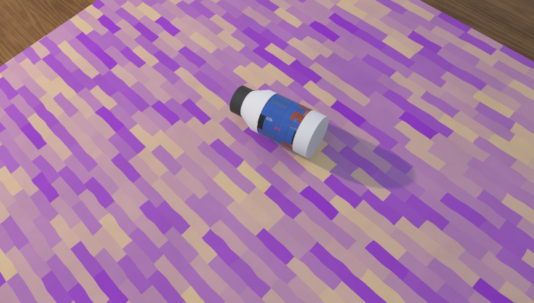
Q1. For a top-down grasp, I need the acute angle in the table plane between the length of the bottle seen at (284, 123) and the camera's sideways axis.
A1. 33°

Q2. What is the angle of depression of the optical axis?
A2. 61°

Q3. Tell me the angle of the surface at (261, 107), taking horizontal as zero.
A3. 21°

